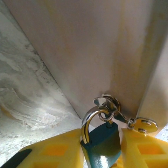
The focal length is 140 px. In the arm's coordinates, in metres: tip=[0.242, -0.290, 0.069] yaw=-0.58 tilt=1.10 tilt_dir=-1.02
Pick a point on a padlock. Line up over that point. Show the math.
Padlock: pixel (104, 141)
Going straight down, the gripper lands at: (102, 135)
Offset right in the picture: about -0.006 m
Offset up in the picture: about 0.009 m, ignoring height (the point only appears below the landing spot because of the viewpoint)
Picture right, in the arm's axes = (cos(yaw), sin(yaw)) = (cos(-0.58), sin(-0.58)) = (0.836, -0.548)
Picture up, in the arm's axes = (-sin(yaw), cos(yaw)) = (0.548, 0.836)
Move = offset right * picture right + offset up * picture up = -0.006 * (0.836, -0.548) + 0.009 * (0.548, 0.836) = (0.000, 0.011) m
Goal = tip + move = (0.242, -0.290) + (0.000, 0.011) = (0.242, -0.279) m
Length of the move = sqrt(0.000^2 + 0.011^2) = 0.011 m
Lined up to begin with (within 0.02 m)? 0.011 < 0.02, so yes
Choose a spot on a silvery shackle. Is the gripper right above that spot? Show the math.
Silvery shackle: pixel (88, 120)
Going straight down, the gripper lands at: (102, 135)
Offset right in the picture: about -0.003 m
Offset up in the picture: about 0.019 m
Picture right, in the arm's axes = (cos(yaw), sin(yaw)) = (cos(-0.58), sin(-0.58)) = (0.836, -0.548)
Picture up, in the arm's axes = (-sin(yaw), cos(yaw)) = (0.548, 0.836)
Move = offset right * picture right + offset up * picture up = -0.003 * (0.836, -0.548) + 0.019 * (0.548, 0.836) = (0.008, 0.018) m
Goal = tip + move = (0.242, -0.290) + (0.008, 0.018) = (0.250, -0.272) m
Length of the move = sqrt(0.008^2 + 0.018^2) = 0.01970 m
Lined up (within 0.02 m)? 0.01970 < 0.02, so yes
